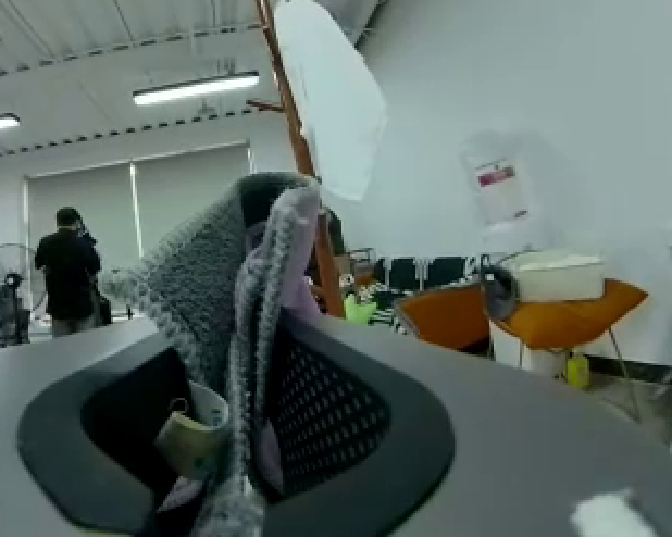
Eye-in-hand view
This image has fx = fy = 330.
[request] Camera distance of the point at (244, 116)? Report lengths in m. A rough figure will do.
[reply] 4.02 m
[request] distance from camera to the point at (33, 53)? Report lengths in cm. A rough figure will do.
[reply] 149 cm
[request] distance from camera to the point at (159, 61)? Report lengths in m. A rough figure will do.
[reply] 2.02 m
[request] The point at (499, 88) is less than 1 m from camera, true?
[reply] No
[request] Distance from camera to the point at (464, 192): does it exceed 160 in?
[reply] No
